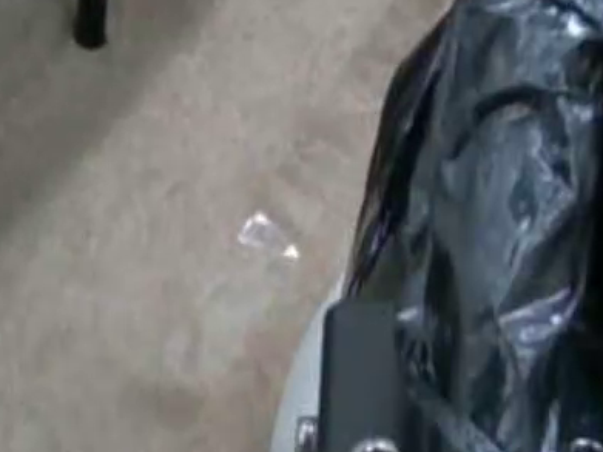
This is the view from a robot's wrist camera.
Prompt: whats closer to the camera the surface at [40, 449] or the surface at [212, 60]
Response: the surface at [40, 449]

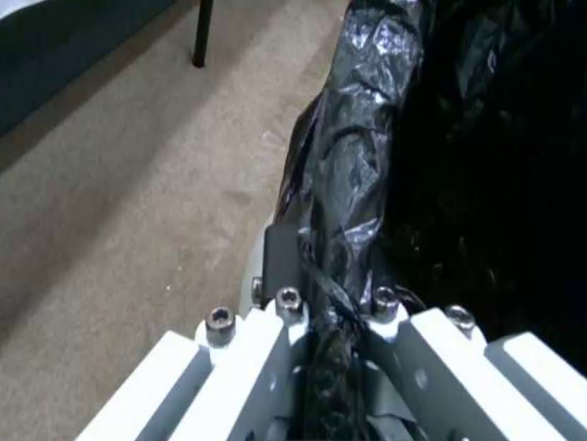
Prompt: whats closer to the camera the surface at [195, 80] or the surface at [93, 374]
Response: the surface at [93, 374]

